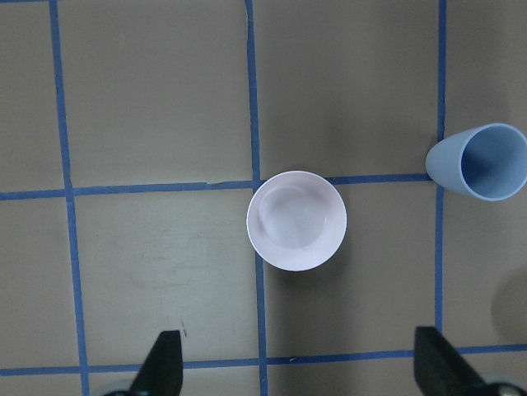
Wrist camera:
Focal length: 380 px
Operator: to point at the cup at <480, 162> how must the gripper move in left right and up down
Give it in cm.
Robot: 24.5 right, then 6.7 up
Operator: How far does the arm still need to advance before the fingertips are even with the cup at <480, 162> (cm)? Just the number.
Robot: 31.4
